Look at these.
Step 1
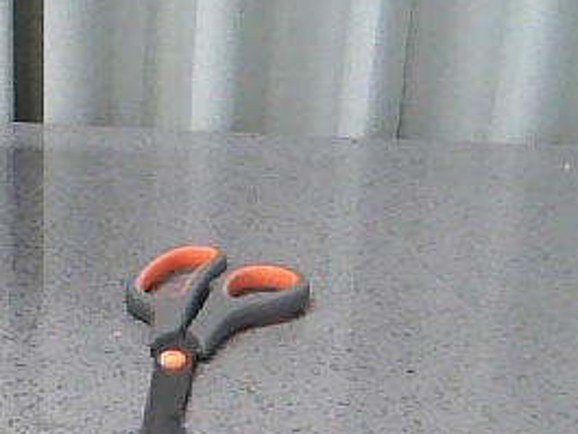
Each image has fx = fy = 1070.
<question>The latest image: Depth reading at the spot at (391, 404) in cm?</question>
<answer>39.7</answer>
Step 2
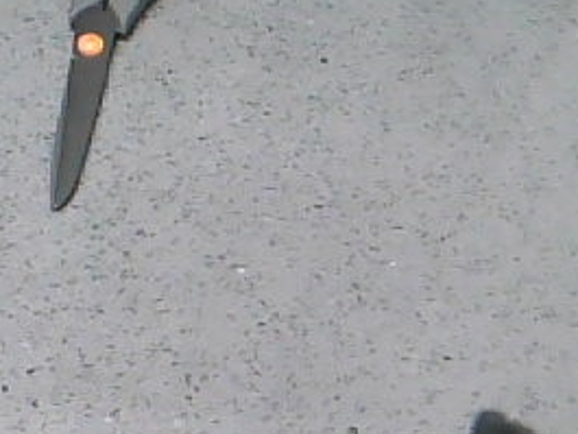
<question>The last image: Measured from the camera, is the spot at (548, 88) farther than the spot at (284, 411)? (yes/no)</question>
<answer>Yes</answer>
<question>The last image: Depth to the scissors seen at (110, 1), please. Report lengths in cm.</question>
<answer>42.1</answer>
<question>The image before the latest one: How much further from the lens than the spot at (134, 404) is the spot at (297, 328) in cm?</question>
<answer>8.0</answer>
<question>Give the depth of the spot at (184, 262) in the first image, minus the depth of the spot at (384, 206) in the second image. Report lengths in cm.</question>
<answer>11.7</answer>
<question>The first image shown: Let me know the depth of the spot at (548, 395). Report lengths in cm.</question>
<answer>41.6</answer>
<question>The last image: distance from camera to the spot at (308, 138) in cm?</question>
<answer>40.3</answer>
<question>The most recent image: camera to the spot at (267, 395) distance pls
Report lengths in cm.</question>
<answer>32.3</answer>
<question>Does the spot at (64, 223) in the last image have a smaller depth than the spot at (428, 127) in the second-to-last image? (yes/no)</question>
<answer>Yes</answer>
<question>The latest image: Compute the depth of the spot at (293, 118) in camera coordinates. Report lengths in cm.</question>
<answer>40.9</answer>
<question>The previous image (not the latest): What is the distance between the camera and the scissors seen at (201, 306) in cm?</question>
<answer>45.9</answer>
